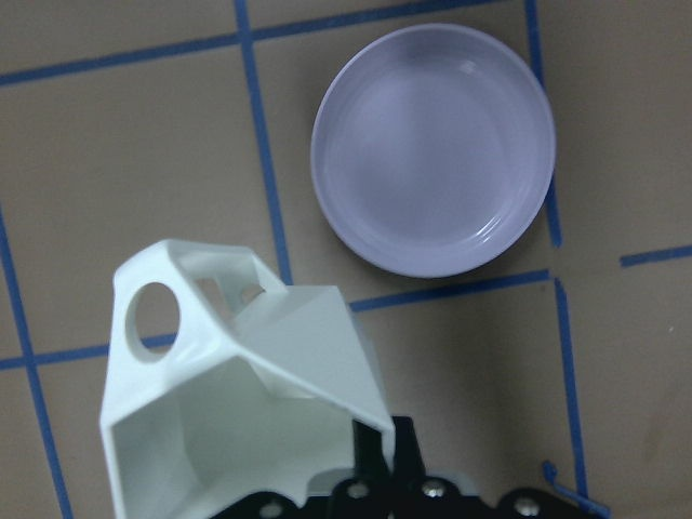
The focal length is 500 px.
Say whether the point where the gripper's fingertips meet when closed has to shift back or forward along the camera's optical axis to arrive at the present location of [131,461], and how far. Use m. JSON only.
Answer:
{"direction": "back", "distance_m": 0.018}

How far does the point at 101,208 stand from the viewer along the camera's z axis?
0.432 metres

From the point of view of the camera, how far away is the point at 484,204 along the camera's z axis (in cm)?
43.1

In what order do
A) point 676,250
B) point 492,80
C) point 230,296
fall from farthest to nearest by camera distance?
point 676,250 → point 492,80 → point 230,296

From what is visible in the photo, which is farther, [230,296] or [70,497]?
[70,497]

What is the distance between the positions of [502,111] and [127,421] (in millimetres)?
380

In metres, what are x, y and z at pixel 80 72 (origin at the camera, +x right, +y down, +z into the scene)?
(-0.227, -0.156, 0.418)

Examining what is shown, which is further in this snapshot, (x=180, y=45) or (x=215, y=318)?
(x=180, y=45)

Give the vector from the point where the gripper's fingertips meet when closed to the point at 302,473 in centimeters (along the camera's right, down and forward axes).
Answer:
(-2.9, 1.9, 1.9)

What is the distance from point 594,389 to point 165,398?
16.51 inches

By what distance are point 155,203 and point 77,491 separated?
0.916ft

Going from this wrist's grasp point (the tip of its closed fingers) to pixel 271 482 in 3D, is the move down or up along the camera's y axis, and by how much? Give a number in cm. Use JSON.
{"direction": "down", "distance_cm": 2.2}

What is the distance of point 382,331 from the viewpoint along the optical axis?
1.474 ft

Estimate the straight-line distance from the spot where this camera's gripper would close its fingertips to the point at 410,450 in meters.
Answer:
0.028

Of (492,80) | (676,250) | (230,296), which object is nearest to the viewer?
(230,296)

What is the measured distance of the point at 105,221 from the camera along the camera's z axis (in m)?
0.433

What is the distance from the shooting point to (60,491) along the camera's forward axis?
18.22 inches

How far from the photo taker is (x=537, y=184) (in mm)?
418

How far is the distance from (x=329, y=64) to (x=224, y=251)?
0.281 m

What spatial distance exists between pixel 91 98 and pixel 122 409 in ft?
1.220

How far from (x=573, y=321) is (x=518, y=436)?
11.8 cm

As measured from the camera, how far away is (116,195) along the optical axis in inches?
16.96

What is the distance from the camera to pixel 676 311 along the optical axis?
0.452 meters

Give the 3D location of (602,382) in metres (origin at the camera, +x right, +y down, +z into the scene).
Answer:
(0.232, 0.114, 0.459)

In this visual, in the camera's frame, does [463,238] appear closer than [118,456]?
No

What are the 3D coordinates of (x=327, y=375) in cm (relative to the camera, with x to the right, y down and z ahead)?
(-0.7, 3.4, 14.5)

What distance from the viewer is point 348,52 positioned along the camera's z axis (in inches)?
16.53
